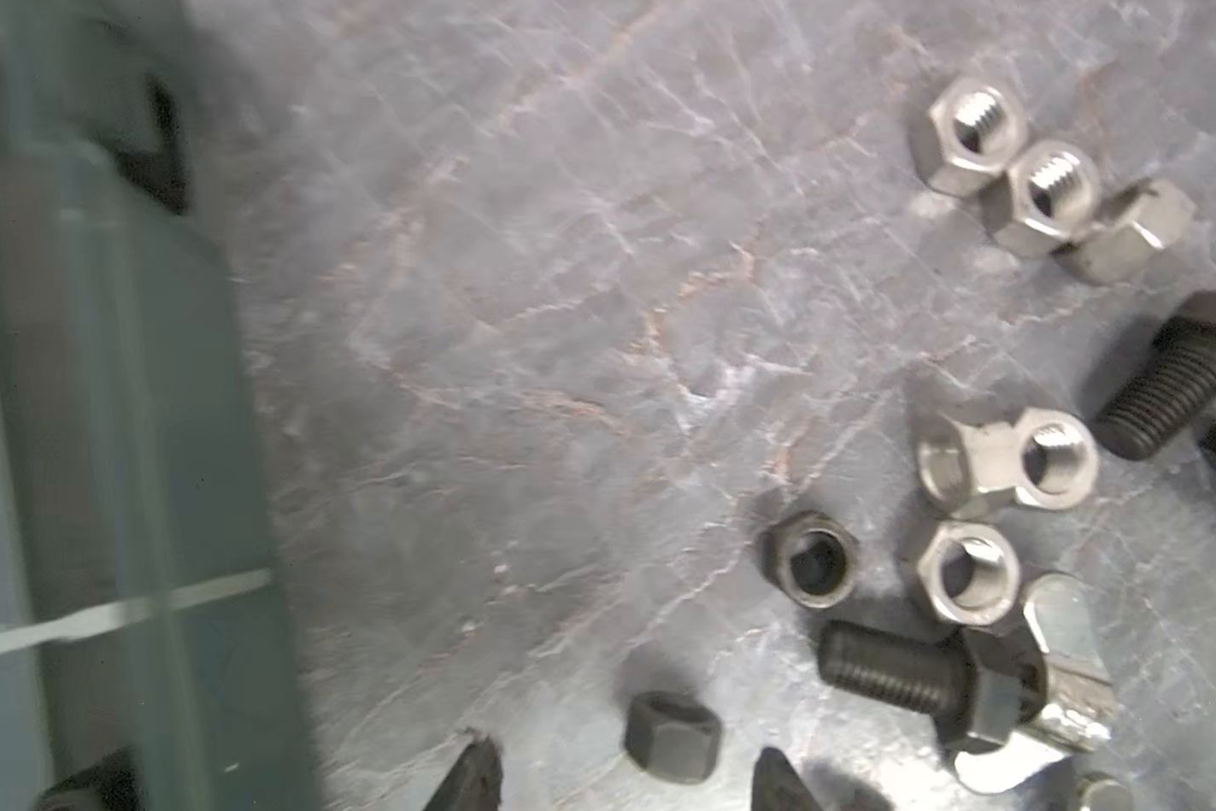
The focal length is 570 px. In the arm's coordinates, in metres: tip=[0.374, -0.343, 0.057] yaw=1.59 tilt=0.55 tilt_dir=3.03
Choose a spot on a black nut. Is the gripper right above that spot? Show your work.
Black nut: pixel (672, 731)
Going straight down, the gripper lands at: (606, 676)
Gap right in the picture ≈ 0.014 m
Gap up in the picture ≈ -0.006 m
Picture right, in the arm's axes = (cos(yaw), sin(yaw)) = (cos(1.59), sin(1.59)) = (-0.019, 1.000)
Picture up, in the arm's axes = (-sin(yaw), cos(yaw)) = (-1.000, -0.019)
Move = gap right · picture right + gap up · picture up = 0.014 · (-0.019, 1.000) + (-0.006) · (-1.000, -0.019) = (0.006, 0.014) m
Goal = tip + move = (0.374, -0.343) + (0.006, 0.014) = (0.380, -0.329) m
Length of the move = √(0.006² + 0.014²) = 0.015 m
Lined up (within 0.02 m)? 0.015 < 0.02, so yes
